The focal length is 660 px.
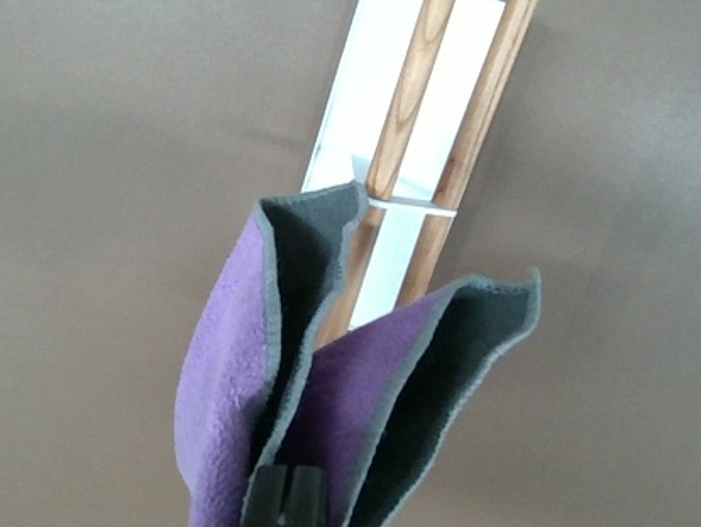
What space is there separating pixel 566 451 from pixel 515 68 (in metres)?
0.30

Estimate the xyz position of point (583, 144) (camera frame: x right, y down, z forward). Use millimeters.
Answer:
(159, -81, 455)

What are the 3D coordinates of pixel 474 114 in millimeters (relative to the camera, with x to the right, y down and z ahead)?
(65, -77, 346)

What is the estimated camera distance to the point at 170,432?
518 millimetres

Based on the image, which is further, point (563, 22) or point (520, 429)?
point (520, 429)

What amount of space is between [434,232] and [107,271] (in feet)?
0.83

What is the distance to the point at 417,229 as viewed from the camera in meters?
0.37

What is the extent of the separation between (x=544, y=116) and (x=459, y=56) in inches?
2.98

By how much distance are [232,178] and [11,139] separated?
0.515 ft

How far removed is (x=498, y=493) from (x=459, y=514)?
3.7 cm

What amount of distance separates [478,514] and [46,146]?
1.441 ft

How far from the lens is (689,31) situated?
1.423ft

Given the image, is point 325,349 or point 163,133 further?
point 163,133

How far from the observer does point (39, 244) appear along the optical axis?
47.3cm

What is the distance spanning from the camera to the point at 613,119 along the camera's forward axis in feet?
1.48

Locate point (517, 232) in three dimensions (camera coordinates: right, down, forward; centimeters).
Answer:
(11.8, -2.1, 47.2)

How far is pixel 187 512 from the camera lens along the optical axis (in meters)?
0.54

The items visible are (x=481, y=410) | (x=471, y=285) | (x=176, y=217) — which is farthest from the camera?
(x=481, y=410)

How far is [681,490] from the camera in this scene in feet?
1.75

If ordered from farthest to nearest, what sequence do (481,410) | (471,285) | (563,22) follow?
(481,410), (563,22), (471,285)

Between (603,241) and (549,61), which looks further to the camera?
(603,241)

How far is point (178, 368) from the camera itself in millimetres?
502

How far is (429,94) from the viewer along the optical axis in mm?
406
